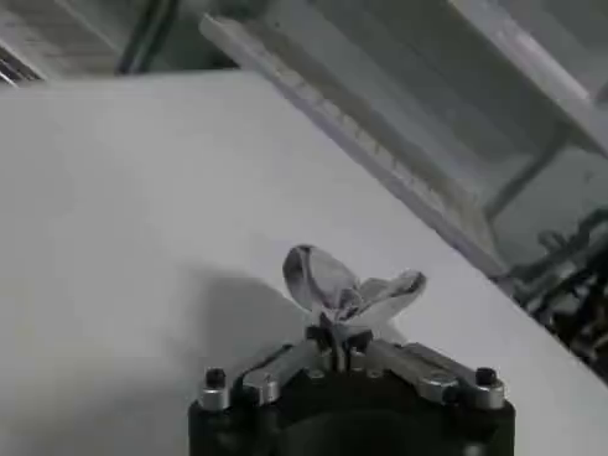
Which one is more distant from the lens: the spot at pixel x=510, y=166 or the spot at pixel x=564, y=413? -> The spot at pixel x=510, y=166, it's more distant.
Using depth, how far is the spot at pixel x=512, y=385 from the spot at pixel x=510, y=166, in meters? -> ~0.97 m
For the log: distance between the spot at pixel x=445, y=162 and the spot at pixel x=492, y=156, in meters? -> roughly 0.14 m
Of the spot at pixel x=479, y=279 and the spot at pixel x=365, y=79, which has the smaller depth? -> I'd say the spot at pixel x=479, y=279.
Need depth of the spot at pixel x=445, y=162 from the camera. (Unit: meters) -> 1.26 m or so.
Depth to the spot at pixel x=512, y=385, please. (Unit: meters) -> The camera is 0.42 m from the spot at pixel x=512, y=385.
Camera-to-spot at pixel x=492, y=156 range, in meters? -> 1.22 m, roughly.
